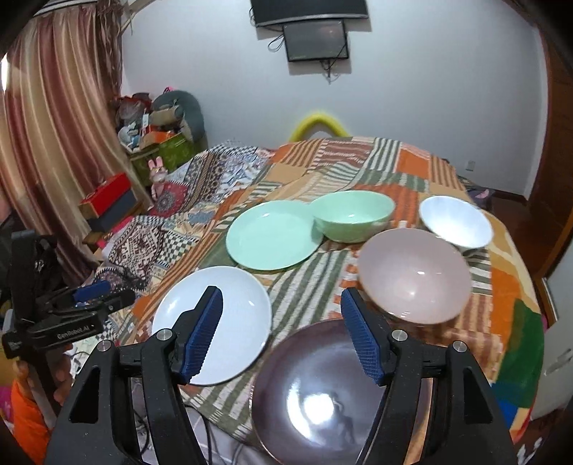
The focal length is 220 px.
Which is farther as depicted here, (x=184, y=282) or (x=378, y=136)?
(x=378, y=136)

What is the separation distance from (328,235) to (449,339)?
0.779 feet

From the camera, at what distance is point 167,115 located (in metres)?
1.349

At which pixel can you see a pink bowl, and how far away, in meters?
(414, 275), 0.266 meters

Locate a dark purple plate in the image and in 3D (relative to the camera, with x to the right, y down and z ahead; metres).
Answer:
(315, 393), at (0.038, 0.168, 0.191)

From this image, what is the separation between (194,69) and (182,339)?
74.44 inches

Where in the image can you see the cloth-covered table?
(412, 172)

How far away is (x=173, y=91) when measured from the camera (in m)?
1.325

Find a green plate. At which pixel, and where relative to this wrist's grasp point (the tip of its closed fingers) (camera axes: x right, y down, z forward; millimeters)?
(272,236), offset (-16, -38, 288)

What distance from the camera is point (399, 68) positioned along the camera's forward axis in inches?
38.03

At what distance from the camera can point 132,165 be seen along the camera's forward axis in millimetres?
1397

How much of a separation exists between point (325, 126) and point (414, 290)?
56.26 inches

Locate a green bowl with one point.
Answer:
(353, 216)

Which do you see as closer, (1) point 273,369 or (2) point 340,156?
(1) point 273,369

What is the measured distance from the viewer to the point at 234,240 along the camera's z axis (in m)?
0.415

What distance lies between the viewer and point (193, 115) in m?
1.402

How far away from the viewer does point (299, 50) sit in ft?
3.314

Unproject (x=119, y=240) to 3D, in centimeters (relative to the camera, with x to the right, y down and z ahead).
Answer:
(-61.1, 1.2, 67.8)

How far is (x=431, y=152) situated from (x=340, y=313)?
1641mm

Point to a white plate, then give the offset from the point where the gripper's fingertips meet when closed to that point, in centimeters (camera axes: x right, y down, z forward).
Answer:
(233,304), offset (-7.1, 6.3, 18.4)

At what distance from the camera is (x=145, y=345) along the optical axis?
66 mm

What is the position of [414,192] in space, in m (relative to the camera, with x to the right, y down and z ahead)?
(0.299, -0.100, 0.420)

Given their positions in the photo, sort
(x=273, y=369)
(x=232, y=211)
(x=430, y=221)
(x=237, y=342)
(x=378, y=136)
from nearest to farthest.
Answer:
(x=273, y=369)
(x=237, y=342)
(x=430, y=221)
(x=232, y=211)
(x=378, y=136)
